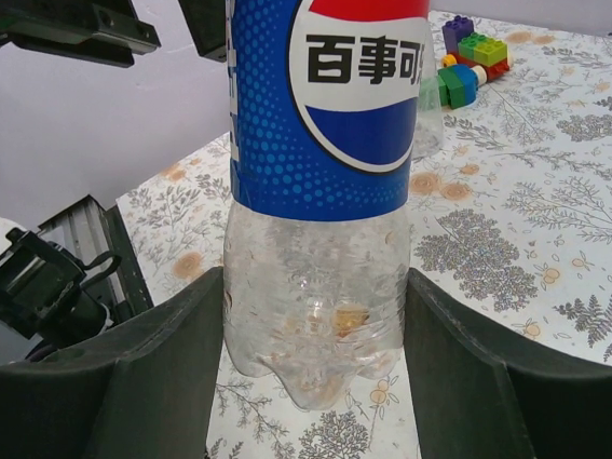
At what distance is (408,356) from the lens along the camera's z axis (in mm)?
135

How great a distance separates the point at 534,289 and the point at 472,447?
32.1cm

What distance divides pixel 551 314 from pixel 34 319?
1.510 ft

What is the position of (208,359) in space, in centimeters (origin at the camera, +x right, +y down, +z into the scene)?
(-2.8, 3.7, 12.2)

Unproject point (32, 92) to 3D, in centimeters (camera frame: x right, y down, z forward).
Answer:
(-39.9, -20.0, 62.2)

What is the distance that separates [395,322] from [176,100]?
0.695 m

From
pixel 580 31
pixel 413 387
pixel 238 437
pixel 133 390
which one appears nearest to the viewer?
pixel 133 390

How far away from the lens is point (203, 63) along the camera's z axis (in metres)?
0.723

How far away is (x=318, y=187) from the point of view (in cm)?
10.5

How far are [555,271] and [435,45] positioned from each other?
0.505 metres

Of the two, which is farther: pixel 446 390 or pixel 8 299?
pixel 8 299

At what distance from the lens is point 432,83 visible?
470 millimetres

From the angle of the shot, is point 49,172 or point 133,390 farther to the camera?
point 49,172

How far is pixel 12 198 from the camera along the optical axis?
2.219 feet

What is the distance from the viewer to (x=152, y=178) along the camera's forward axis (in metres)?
0.718

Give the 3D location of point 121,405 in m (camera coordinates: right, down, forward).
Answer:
(-0.030, 0.028, 0.069)

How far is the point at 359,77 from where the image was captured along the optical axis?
3.83 inches

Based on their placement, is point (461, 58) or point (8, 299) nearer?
point (8, 299)

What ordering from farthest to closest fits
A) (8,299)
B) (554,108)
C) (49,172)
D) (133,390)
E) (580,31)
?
(49,172) → (580,31) → (554,108) → (8,299) → (133,390)

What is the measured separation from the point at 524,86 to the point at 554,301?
0.343 metres

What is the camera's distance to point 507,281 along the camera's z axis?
370mm

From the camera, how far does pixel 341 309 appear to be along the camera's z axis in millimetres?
123

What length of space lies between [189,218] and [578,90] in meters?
0.538
